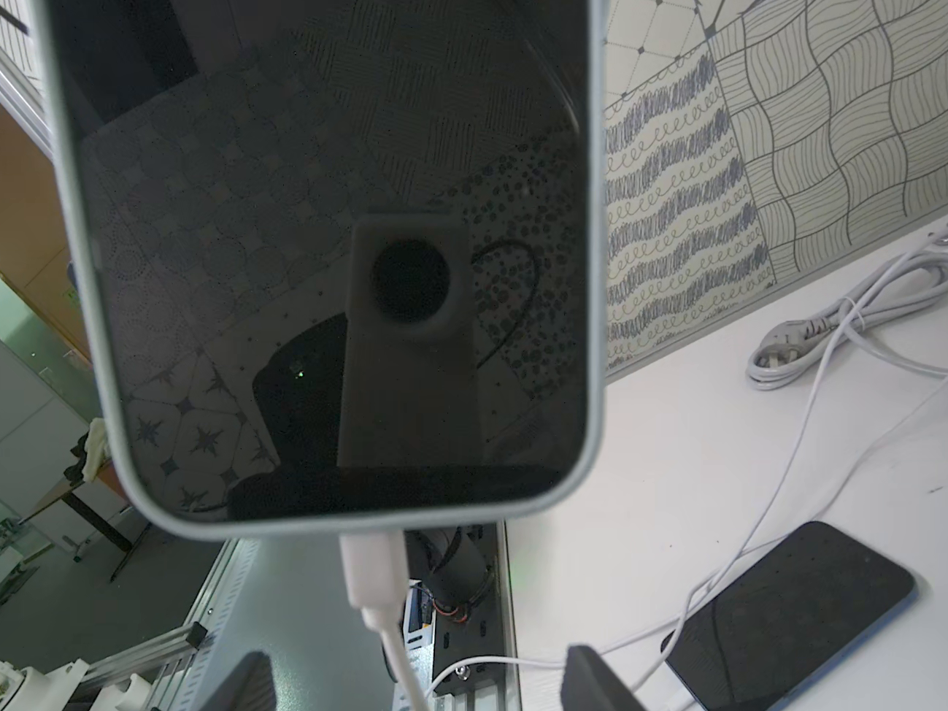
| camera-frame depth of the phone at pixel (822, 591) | 0.322 m |
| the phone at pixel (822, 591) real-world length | 0.147 m |
